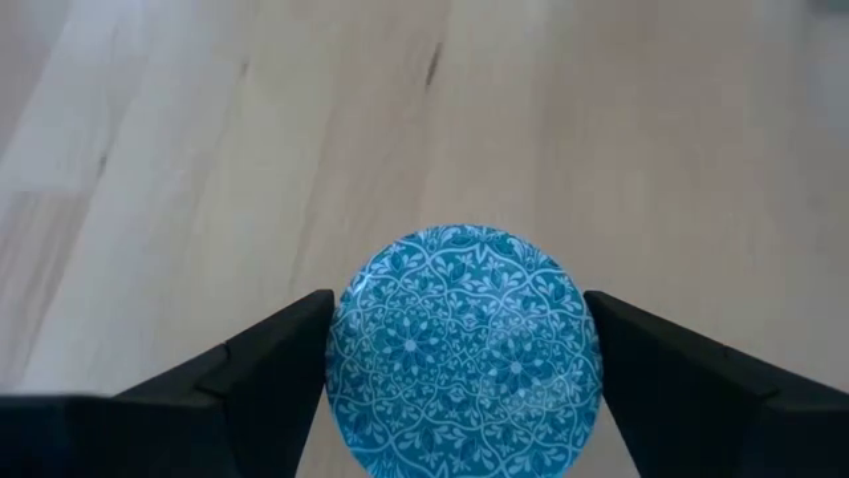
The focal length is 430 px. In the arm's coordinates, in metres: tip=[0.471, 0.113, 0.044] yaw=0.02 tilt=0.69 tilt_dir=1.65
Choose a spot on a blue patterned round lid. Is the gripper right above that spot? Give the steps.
Blue patterned round lid: pixel (466, 345)
Where the gripper would land: (464, 310)
Gap right in the image ≈ -0.001 m
Gap up in the image ≈ -0.010 m
Image right, in the arm's axes = (cos(yaw), sin(yaw)) = (cos(0.02), sin(0.02)) = (1.000, 0.020)
Image up, in the arm's axes = (-sin(yaw), cos(yaw)) = (-0.020, 1.000)
Move = gap right * image right + gap up * image up = -0.001 * (1.000, 0.020) + (-0.010) * (-0.020, 1.000) = (-0.001, -0.010) m
Target = tip + move = (0.471, 0.113) + (-0.001, -0.010) = (0.470, 0.103) m
Length of the move = sqrt((-0.001)^2 + (-0.010)^2) = 0.010 m
Lined up (within 0.02 m)? 0.010 < 0.02, so yes
